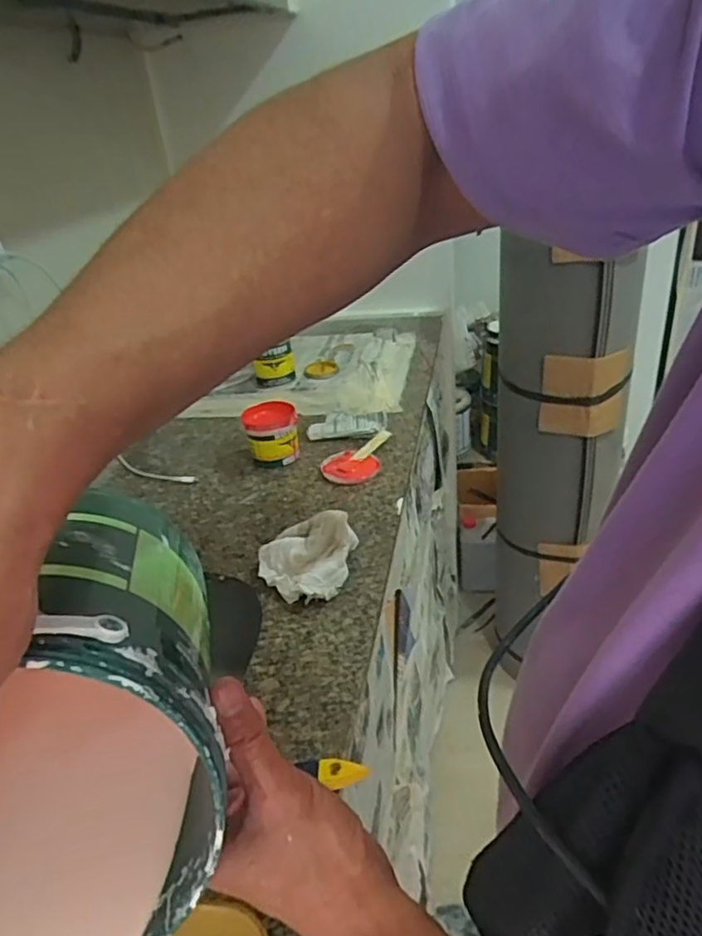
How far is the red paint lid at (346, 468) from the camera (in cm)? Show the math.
Edge pixels: (320, 468), (380, 468)
Real size ≈ 8.4 cm
Apparent size = 380 - 320 = 60 px
Focal length ≈ 630 px
Depth = focal length × real size / apparent size = 630 × 8.4 / 60 = 88.2 cm
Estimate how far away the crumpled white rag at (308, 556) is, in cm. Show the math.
Edge pixels: (258, 549), (355, 549)
Real size ≈ 10.4 cm
Apparent size = 355 - 258 = 97 px
Depth = focal length × real size / apparent size = 630 × 10.4 / 97 = 67.5 cm
